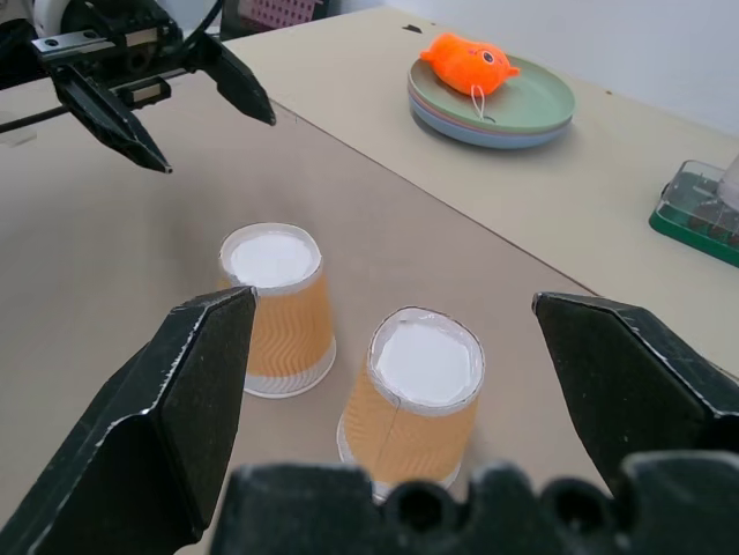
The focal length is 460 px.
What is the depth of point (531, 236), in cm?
39.7
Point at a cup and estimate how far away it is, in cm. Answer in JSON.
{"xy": [275, 259], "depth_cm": 23.0}
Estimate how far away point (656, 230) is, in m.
0.418
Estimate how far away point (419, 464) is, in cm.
21.0
